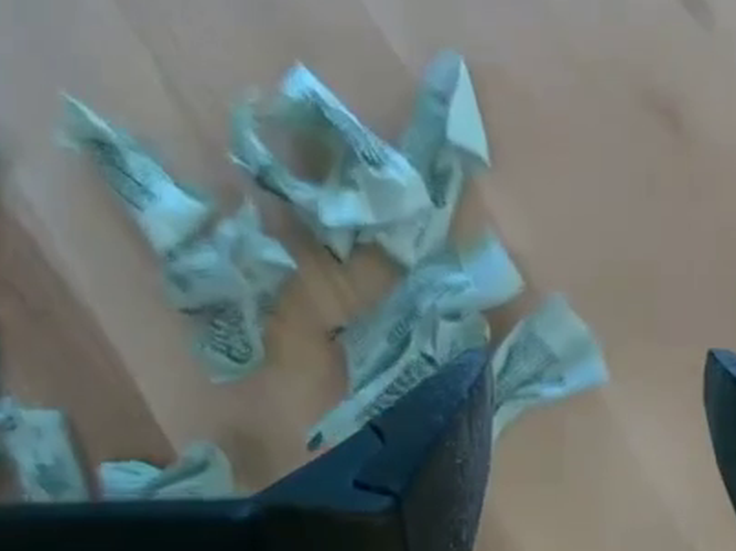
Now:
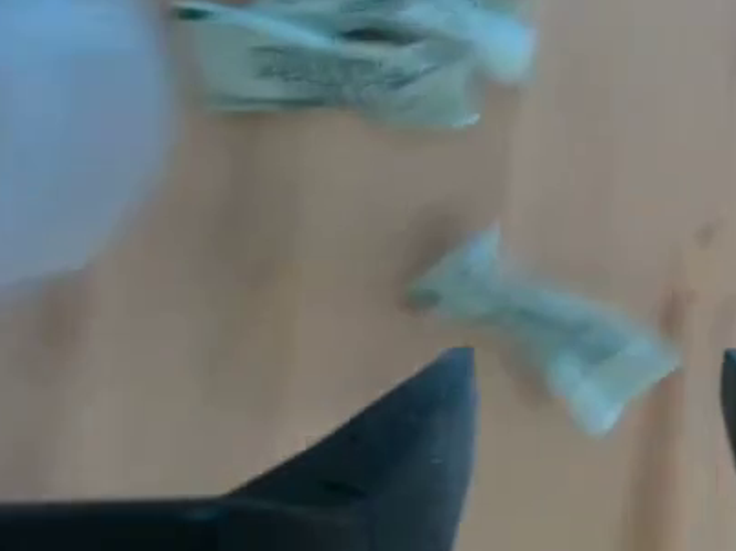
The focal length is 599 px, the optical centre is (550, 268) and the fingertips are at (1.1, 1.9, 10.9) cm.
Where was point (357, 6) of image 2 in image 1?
[397, 331]
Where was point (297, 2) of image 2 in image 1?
[366, 358]
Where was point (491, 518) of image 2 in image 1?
out of view
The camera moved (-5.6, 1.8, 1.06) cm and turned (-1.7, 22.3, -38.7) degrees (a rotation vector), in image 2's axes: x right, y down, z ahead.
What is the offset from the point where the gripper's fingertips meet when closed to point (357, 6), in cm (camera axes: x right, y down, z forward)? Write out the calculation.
Same point in image 1: (397, 331)
Lens distortion: small
With the camera's turn undone = (397, 331) rotated by (1.7, -22.3, 38.7) degrees = (123, 106)
Disparity in x = 123 - 357 = -234 px
Pixels from centre = 123 - 550 = -427 px
Depth = (focal length × move right - pixels from centre × move ahead) / disparity = (599 × (-5.6) - (-427) × 1.06) / (-234) = (-3354.4 - (-452.62)) / (-234) = -2901.78 / (-234) = 12.4 cm
Right of the camera = (x - centre x) × depth / focal length = (357 - 550) × 12.4 / 599 = -4.0 cm
Down from the camera = (y - centre y) × depth / focal length = (6 - 268) × 12.4 / 599 = -5.4 cm
Offset = (right, down, depth) - fingertips = (-4.0, -5.4, 12.4) - (1.1, 1.9, 10.9) = (-5.1, -7.3, 1.5) cm
Would the fingertips close on that exact spot? no
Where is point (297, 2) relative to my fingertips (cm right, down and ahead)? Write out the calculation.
Same point in image 1: (366, 358)
Lens distortion: small
With the camera's turn undone = (366, 358) rotated by (1.7, -22.3, 38.7) degrees = (63, 104)
Disparity in x = 63 - 297 = -234 px
Pixels from centre = 63 - 550 = -487 px
Depth = (focal length × move right - pixels from centre × move ahead) / disparity = (599 × (-5.6) - (-487) × 1.06) / (-234) = (-3354.4 - (-516.22)) / (-234) = -2838.18 / (-234) = 12.1 cm
Right of the camera = (x - centre x) × depth / focal length = (297 - 550) × 12.1 / 599 = -5.1 cm
Down from the camera = (y - centre y) × depth / focal length = (2 - 268) × 12.1 / 599 = -5.4 cm
Offset = (right, down, depth) - fingertips = (-5.1, -5.4, 12.1) - (1.1, 1.9, 10.9) = (-6.2, -7.3, 1.2) cm
Would the fingertips close on that exact spot? no
